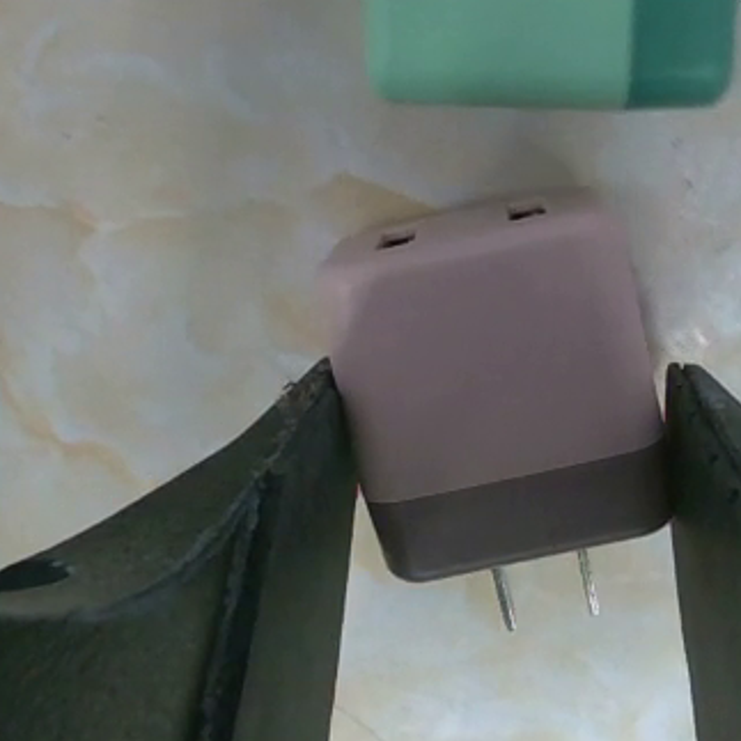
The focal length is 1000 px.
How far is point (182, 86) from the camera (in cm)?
14.2
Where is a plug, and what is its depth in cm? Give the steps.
Location: (487, 361)
Edge pixels: (354, 447), (652, 384)
Size in pixels = √((652 - 354)² + (447 - 384)²) = 305 px
Physical size ≈ 3.9 cm
Distance = focal length · physical size / size in pixels = 1000 · 3.9 / 305 = 12.8 cm
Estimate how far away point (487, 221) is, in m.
0.131
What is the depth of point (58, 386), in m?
0.153
